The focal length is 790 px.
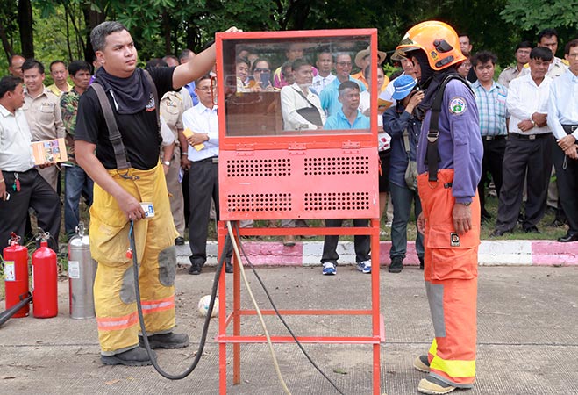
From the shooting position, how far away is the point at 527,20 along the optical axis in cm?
1080

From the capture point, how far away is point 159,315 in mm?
5813

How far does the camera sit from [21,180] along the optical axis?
8.36 metres

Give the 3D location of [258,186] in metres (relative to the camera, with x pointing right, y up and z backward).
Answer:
(-0.17, 0.06, -4.51)

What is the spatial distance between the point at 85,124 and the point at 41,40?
59.7 ft

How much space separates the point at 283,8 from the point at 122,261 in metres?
9.35

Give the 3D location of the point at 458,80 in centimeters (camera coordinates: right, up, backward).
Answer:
(103, 71, -481)

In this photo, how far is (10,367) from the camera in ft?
18.2

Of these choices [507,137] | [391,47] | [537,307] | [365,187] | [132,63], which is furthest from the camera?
[391,47]

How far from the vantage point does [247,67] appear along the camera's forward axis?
4578 mm

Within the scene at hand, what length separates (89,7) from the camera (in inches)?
447

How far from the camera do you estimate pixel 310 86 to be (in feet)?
15.1

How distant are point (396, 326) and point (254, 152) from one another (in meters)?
2.40

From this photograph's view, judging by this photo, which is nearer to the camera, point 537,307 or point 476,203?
point 476,203

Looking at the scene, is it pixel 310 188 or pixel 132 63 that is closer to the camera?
pixel 310 188

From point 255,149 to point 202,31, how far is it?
346 inches

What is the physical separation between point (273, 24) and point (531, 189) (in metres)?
4.62

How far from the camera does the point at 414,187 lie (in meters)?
8.01

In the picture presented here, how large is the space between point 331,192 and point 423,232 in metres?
1.12

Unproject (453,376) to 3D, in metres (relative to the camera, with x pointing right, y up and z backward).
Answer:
(1.00, -1.09, -4.83)

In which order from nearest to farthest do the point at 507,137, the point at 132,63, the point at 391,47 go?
the point at 132,63
the point at 507,137
the point at 391,47

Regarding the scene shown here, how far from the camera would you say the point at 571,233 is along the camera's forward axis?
8.80 m

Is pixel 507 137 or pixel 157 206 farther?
pixel 507 137
